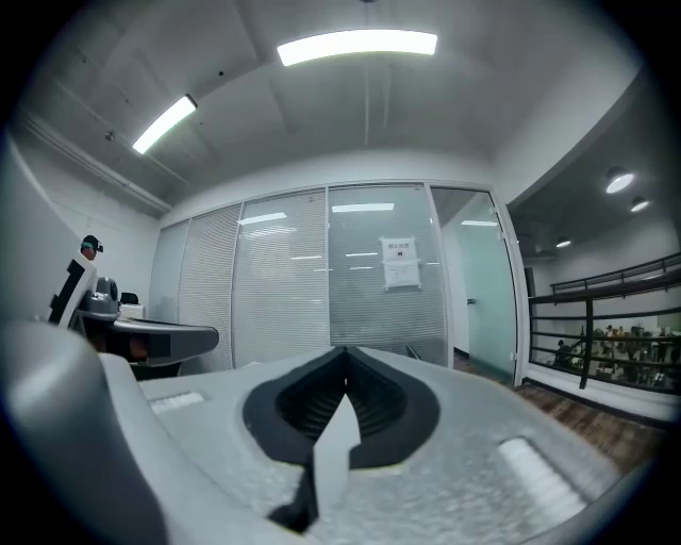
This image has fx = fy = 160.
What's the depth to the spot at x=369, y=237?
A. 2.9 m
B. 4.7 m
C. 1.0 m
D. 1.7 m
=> D. 1.7 m
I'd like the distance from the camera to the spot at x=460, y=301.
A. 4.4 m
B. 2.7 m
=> B. 2.7 m
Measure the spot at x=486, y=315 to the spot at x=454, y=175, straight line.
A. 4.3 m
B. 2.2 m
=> B. 2.2 m
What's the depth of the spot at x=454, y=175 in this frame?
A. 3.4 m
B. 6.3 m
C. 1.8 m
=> C. 1.8 m
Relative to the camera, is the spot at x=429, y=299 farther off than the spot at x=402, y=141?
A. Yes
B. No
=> B. No
